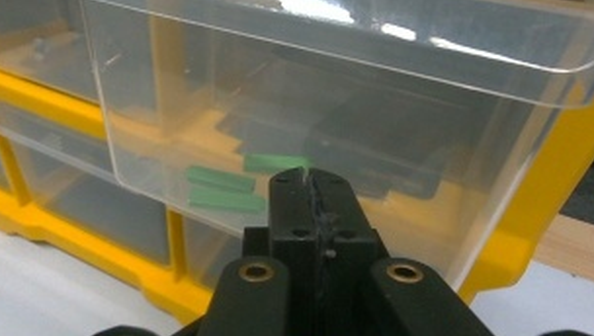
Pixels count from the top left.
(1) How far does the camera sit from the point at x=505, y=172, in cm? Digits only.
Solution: 11.0
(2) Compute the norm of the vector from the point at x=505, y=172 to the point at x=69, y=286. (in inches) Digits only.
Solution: 9.5
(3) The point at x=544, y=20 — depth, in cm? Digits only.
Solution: 6.5
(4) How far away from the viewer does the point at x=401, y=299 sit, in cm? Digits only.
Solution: 6.8
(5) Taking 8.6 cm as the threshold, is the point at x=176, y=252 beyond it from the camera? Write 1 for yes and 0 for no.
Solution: 1
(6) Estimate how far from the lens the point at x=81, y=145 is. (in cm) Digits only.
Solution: 18.9
